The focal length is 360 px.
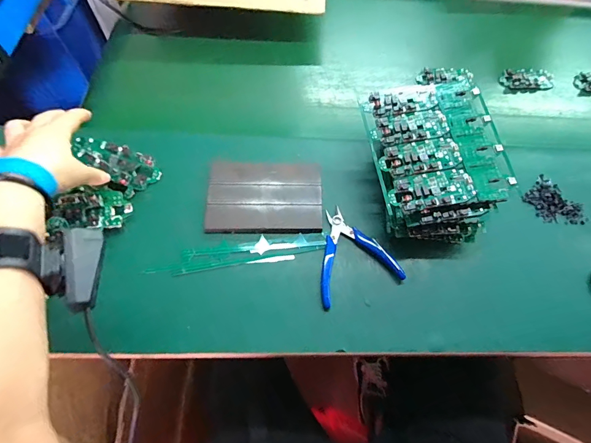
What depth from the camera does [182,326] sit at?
0.422 meters

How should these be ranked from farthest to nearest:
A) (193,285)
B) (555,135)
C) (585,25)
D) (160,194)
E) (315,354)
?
(585,25) → (555,135) → (160,194) → (193,285) → (315,354)

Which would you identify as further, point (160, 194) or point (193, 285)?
point (160, 194)

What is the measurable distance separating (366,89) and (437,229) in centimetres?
30.4

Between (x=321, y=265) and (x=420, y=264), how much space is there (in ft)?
0.436

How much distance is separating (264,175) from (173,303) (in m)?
0.196

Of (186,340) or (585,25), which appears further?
(585,25)

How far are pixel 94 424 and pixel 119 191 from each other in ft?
1.335

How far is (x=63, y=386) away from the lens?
565 millimetres

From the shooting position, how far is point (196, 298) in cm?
43.4

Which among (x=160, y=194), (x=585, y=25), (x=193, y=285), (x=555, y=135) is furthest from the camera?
(x=585, y=25)

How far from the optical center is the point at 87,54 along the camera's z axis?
842 mm

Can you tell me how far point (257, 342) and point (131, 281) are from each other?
16.4 cm

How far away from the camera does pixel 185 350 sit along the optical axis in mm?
413

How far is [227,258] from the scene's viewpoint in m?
0.452

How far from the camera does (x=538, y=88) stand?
1.961ft

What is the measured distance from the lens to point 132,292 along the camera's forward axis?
1.419 ft

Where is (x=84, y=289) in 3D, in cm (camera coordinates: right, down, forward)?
(-18.0, 5.9, 32.7)

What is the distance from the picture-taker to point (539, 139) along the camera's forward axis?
53.5cm

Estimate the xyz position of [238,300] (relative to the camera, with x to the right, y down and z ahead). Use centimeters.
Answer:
(-6.6, 9.4, 43.2)

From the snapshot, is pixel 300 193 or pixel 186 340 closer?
pixel 186 340

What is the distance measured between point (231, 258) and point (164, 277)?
0.080 metres

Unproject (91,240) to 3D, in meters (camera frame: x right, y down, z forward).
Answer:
(-0.186, 0.018, 0.348)
